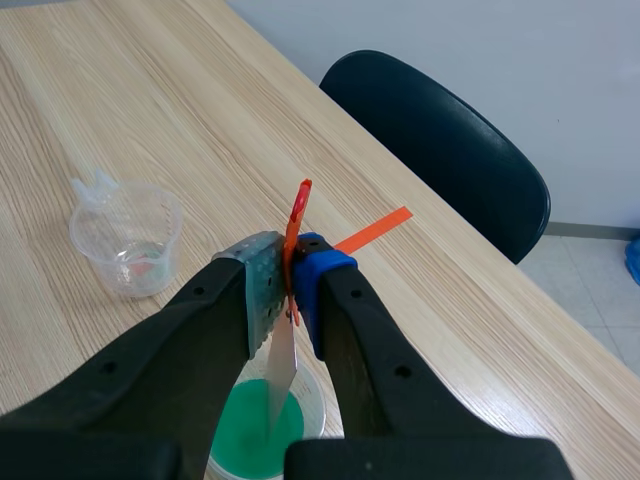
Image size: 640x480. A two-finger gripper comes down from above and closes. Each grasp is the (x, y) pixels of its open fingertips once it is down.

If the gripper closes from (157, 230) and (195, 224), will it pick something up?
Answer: Yes

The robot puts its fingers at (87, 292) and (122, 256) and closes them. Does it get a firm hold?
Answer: Yes

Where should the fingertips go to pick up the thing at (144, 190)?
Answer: [[65, 239], [121, 230]]

